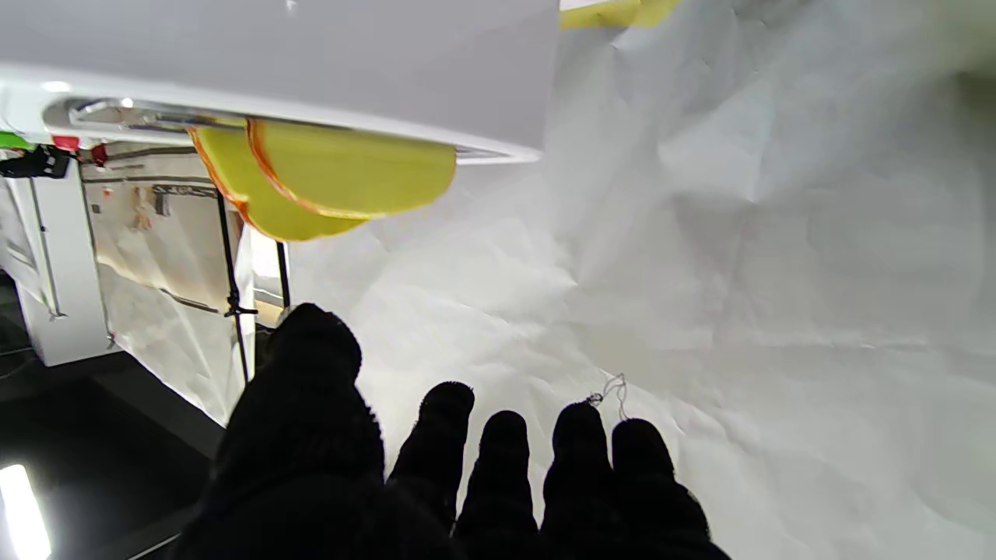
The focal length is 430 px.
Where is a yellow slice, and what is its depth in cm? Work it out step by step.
Location: (361, 176)
Opposite edges: (258, 163), (448, 185)
Apparent span = √((448 - 258)² + (185 - 163)²) = 191 px
True span ≈ 7.4 cm
Distance = focal length × true span / apparent span = 430 × 7.4 / 191 = 16.7 cm
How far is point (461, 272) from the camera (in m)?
0.86
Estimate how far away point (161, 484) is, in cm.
299.5
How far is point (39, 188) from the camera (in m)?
2.70
